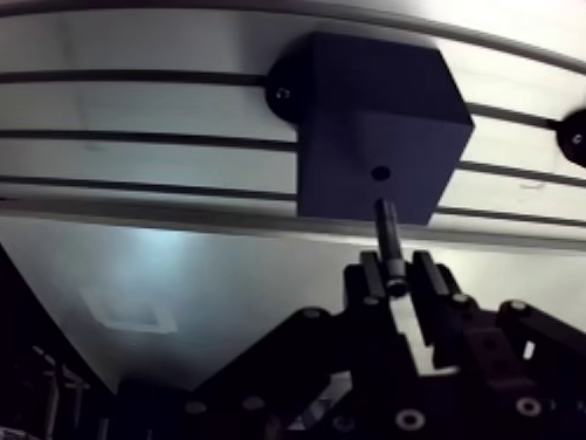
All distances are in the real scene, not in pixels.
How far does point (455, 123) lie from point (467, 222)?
0.185 meters

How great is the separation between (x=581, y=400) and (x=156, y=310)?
0.425 metres

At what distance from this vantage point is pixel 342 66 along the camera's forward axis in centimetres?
20.8

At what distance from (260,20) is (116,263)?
261 millimetres

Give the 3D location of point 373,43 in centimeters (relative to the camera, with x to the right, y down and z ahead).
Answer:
(4.3, -9.5, 22.6)

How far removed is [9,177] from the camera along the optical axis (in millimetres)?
320

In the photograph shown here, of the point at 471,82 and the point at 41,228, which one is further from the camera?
the point at 41,228

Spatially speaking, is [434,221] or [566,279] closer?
[434,221]

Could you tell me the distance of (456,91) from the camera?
20.7 cm

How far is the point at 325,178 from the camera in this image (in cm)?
21.8

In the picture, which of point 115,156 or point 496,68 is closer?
point 496,68

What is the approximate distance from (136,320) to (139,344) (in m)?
0.075

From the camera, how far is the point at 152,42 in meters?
0.231

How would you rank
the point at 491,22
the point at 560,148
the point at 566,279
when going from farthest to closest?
the point at 566,279 → the point at 560,148 → the point at 491,22

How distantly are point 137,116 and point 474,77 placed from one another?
8.33 inches

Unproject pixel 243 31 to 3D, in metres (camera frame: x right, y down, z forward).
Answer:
(-0.027, -0.102, 0.228)

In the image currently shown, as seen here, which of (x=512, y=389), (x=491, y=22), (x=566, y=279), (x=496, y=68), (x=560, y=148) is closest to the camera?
(x=512, y=389)

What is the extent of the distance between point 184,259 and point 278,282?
0.290ft

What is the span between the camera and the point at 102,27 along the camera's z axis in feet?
0.727

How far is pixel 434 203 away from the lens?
0.753ft

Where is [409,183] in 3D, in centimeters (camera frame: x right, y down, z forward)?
(5.8, -1.8, 21.9)

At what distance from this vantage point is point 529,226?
35.7 centimetres

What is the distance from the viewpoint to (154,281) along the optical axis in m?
0.407
